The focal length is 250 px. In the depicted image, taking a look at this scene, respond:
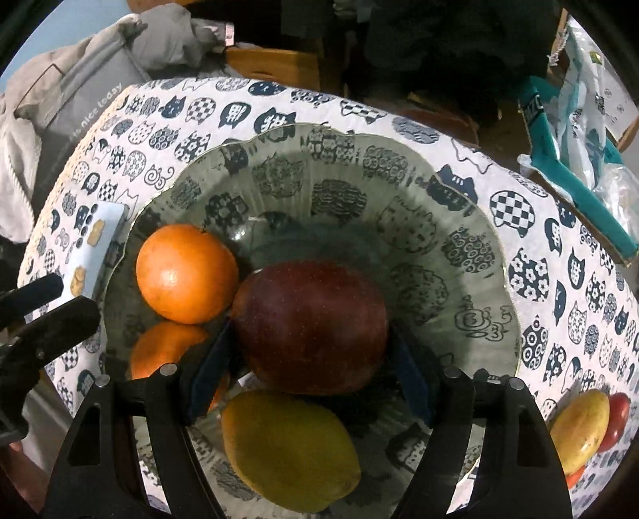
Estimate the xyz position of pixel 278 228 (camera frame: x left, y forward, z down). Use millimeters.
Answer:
(22, 178, -21)

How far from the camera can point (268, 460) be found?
76mm

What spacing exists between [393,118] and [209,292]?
18.8cm

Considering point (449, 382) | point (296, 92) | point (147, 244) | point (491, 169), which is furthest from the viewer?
point (296, 92)

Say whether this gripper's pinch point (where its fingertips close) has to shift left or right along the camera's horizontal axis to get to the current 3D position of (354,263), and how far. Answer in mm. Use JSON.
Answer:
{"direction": "right", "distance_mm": 29}

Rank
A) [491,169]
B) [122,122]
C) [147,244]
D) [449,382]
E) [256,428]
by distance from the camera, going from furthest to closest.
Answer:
1. [122,122]
2. [491,169]
3. [147,244]
4. [256,428]
5. [449,382]

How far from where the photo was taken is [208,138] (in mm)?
204

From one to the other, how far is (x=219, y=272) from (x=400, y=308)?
0.360ft

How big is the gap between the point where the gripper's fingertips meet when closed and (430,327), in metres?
0.074

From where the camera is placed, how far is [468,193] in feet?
0.496

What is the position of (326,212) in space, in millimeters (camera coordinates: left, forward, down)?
(-12, 174, -33)

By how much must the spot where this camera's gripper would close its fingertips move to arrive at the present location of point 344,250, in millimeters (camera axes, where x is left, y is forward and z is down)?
(-23, 36, -42)

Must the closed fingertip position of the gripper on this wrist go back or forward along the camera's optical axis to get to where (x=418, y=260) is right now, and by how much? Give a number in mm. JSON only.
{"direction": "forward", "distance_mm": 21}

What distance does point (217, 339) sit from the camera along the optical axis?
9.1cm

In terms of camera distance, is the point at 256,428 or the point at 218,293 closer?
the point at 256,428

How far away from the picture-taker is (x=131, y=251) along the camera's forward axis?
14.3 centimetres

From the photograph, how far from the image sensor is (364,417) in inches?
4.91

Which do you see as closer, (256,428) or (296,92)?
(256,428)

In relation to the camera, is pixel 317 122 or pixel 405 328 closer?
pixel 405 328

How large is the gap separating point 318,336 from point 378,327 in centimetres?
2.6

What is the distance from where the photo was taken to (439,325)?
5.19 inches

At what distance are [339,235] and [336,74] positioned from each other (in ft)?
1.997

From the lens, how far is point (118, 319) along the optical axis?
132mm

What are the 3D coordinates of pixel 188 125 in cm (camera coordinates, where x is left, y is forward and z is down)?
(12.9, 21.3, -14.1)

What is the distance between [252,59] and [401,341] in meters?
0.779

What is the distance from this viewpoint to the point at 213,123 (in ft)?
0.678

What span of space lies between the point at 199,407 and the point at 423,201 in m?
0.174
